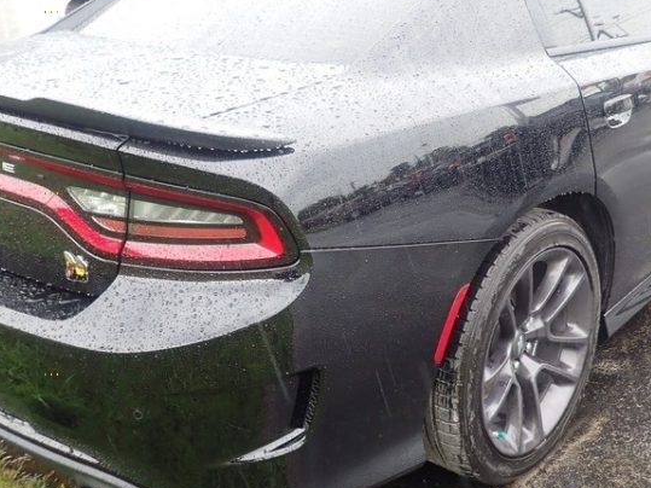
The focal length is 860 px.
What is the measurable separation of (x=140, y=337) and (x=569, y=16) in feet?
5.38

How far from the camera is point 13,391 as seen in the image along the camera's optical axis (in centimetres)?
204

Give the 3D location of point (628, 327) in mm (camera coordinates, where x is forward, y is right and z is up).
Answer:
(3361, 1210, -335)

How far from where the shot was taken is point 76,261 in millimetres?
1918

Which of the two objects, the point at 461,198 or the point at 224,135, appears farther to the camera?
the point at 461,198

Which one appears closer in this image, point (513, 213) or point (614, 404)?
point (513, 213)

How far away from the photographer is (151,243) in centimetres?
182

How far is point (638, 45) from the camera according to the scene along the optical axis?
2758mm

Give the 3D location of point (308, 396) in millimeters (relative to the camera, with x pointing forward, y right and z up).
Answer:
(1849, -34, -324)

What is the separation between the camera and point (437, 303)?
6.67 ft

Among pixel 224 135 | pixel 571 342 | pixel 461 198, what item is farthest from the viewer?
pixel 571 342

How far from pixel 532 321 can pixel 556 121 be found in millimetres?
574

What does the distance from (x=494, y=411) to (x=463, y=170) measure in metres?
0.69

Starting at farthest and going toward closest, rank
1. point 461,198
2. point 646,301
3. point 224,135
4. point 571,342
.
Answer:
point 646,301 > point 571,342 > point 461,198 > point 224,135

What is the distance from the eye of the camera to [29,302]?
6.50 ft

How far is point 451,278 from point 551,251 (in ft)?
1.51

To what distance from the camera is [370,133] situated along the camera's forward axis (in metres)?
1.93

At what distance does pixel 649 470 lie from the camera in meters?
2.52

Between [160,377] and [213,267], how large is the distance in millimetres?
245

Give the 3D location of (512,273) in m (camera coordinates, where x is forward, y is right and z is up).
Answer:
(2.21, 0.49, -0.08)

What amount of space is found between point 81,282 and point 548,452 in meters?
1.48

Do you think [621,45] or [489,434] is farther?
[621,45]

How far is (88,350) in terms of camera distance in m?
1.82
